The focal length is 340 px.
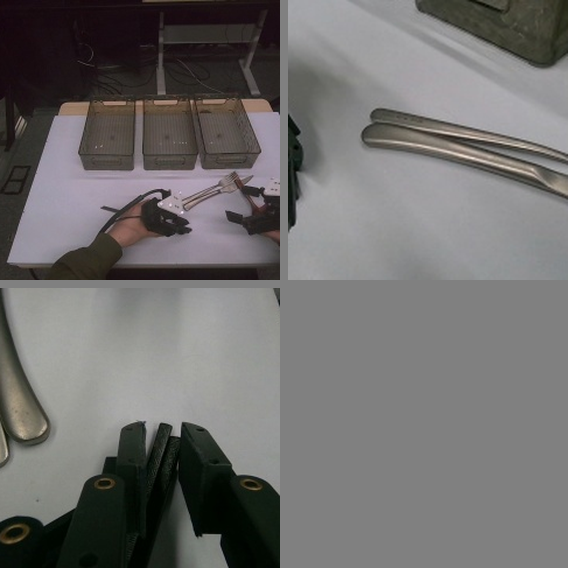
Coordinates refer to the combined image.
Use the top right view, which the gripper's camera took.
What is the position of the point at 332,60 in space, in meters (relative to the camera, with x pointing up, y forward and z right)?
(0.066, 0.279, -0.079)

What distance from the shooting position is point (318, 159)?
208mm

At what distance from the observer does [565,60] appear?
0.242 m

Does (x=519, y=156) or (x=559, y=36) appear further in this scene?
(x=559, y=36)

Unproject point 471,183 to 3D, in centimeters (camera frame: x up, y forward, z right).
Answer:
(-2.3, 18.4, 2.3)

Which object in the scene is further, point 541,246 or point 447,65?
point 447,65

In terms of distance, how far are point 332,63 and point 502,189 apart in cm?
17.5

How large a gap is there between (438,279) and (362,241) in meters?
0.042

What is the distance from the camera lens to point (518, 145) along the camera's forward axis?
0.639 ft

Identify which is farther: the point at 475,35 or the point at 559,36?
the point at 475,35

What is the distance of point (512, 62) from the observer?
0.817ft

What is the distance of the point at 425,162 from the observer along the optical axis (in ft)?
0.647

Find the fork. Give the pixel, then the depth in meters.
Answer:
[491,137], 0.200 meters

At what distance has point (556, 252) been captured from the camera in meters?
0.155

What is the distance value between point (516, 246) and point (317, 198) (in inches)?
4.27

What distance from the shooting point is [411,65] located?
26.2cm

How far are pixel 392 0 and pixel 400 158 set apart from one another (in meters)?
0.203

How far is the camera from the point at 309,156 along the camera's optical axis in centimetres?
21.1
